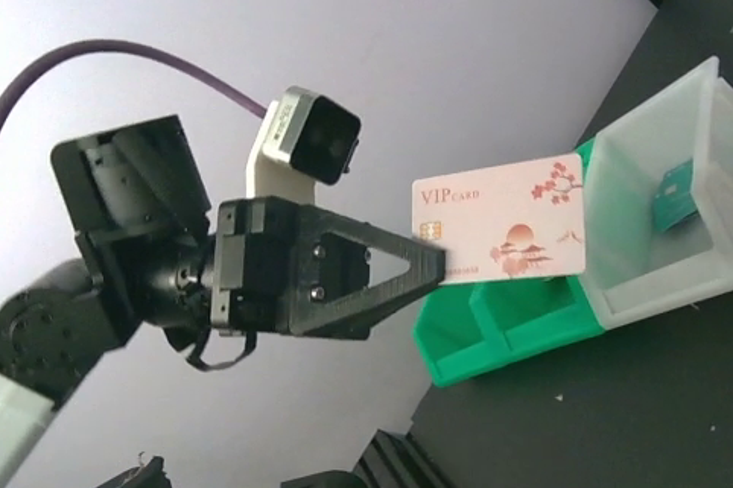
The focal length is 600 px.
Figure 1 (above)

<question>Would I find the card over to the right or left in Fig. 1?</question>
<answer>Right</answer>
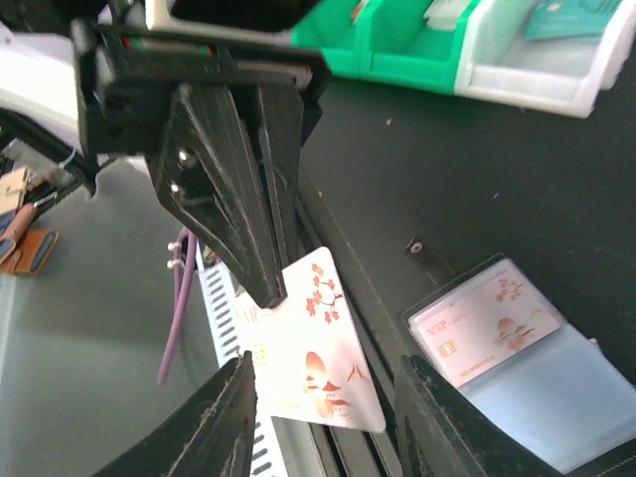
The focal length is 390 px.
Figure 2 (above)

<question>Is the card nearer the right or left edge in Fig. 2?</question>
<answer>Right</answer>
